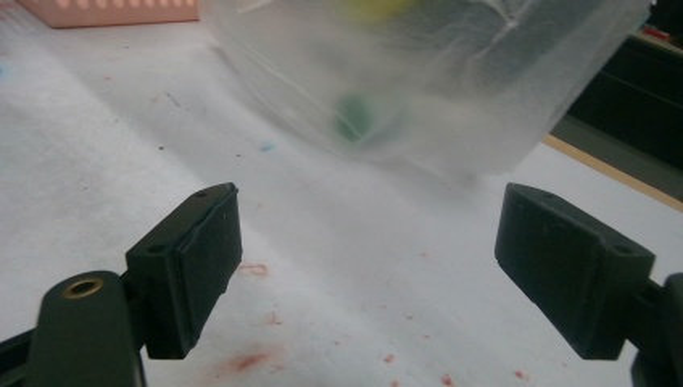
- the spot at pixel x=624, y=65 depth value: 50.8 in.
- camera range to the spot at pixel x=60, y=152: 7.8 in.
- the spot at pixel x=258, y=118 camera range: 10.8 in.
- depth at the spot at pixel x=571, y=336: 2.9 in.
